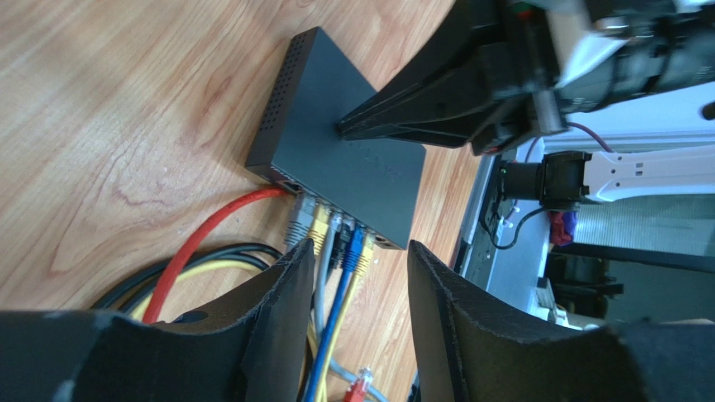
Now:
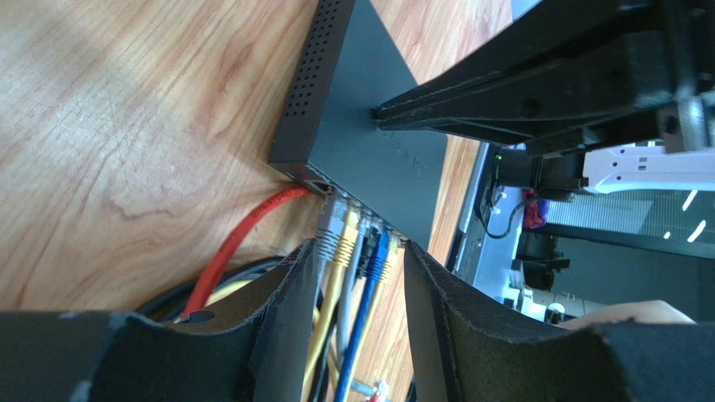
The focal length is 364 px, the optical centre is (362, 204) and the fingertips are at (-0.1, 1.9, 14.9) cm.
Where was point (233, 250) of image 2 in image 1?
[208, 232]
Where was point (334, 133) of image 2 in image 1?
[298, 142]
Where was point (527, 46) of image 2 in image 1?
[433, 61]
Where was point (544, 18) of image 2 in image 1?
[439, 40]
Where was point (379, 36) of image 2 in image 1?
[340, 64]
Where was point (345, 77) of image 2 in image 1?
[308, 98]
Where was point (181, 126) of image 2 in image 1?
[172, 138]
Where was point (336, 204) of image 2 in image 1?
[305, 201]
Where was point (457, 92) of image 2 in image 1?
[392, 103]
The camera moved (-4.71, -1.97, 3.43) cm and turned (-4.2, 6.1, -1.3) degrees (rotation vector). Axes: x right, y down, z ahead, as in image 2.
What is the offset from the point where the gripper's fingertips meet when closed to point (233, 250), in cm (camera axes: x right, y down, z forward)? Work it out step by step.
Same point in image 1: (208, 232)
Lens distortion: small
Corrected for the turn = (208, 232) rotated by (4.2, -6.1, 1.3) degrees = (160, 202)
Shift in x = 160 - 233 = -73 px
Pixels from centre = 160 - 362 = -202 px
Depth = (focal length * move right - pixels from centre * move ahead) / shift = (364 * (-4.71) - (-202) * 3.43) / (-73) = (-1714.44 - (-692.86)) / (-73) = -1021.58 / (-73) = 14.0 cm
Right of the camera = (x - centre x) * depth / focal length = (233 - 362) * 14.0 / 364 = -5.0 cm
Down from the camera = (y - centre y) * depth / focal length = (250 - 204) * 14.0 / 364 = 1.8 cm
Offset = (right, down, depth) - fingertips = (-5.0, 1.8, 14.0) - (-0.1, 1.9, 14.9) = (-4.9, -0.1, -0.9) cm
Between the fingers? maybe
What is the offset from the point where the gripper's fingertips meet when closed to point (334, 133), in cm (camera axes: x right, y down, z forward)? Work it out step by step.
Same point in image 1: (298, 142)
Lens distortion: small
Corrected for the turn = (298, 142) rotated by (4.2, -6.1, 1.3) degrees = (258, 110)
Shift in x = 258 - 334 = -76 px
Pixels from centre = 258 - 362 = -104 px
Depth = (focal length * move right - pixels from centre * move ahead) / shift = (364 * (-4.71) - (-104) * 3.43) / (-76) = (-1714.44 - (-356.72)) / (-76) = -1357.72 / (-76) = 17.9 cm
Right of the camera = (x - centre x) * depth / focal length = (334 - 362) * 17.9 / 364 = -1.4 cm
Down from the camera = (y - centre y) * depth / focal length = (133 - 204) * 17.9 / 364 = -3.5 cm
Offset = (right, down, depth) - fingertips = (-1.4, -3.5, 17.9) - (-0.1, 1.9, 14.9) = (-1.3, -5.4, 3.0) cm
Between the fingers? no
